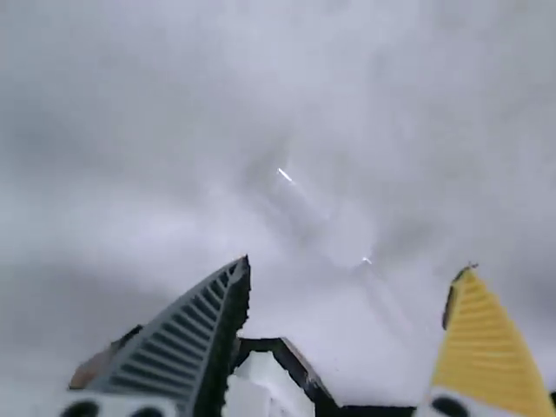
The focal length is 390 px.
1. Looking at this photo, what's the depth of the surface at [29, 276]? A rough figure will do. Write numbers in words.
Seventeen centimetres.
2. Is it the surface at [486, 114] or the surface at [342, 261] that's closer to the camera?
The surface at [486, 114].
3. What distance is the surface at [546, 35] from the camera at? A rough figure will do. Write numbers in words.
Twelve centimetres.
4. Is the surface at [380, 100] out past 27 centimetres from the camera?
No.
5. Tell me how far into the scene the surface at [423, 356] sits, measured from the camera. A rough figure will do. Write numbers in words.
Nineteen centimetres.
6. At what distance from the camera does the surface at [320, 56] appear? A rough figure will do. Write numbers in words.
Twelve centimetres.
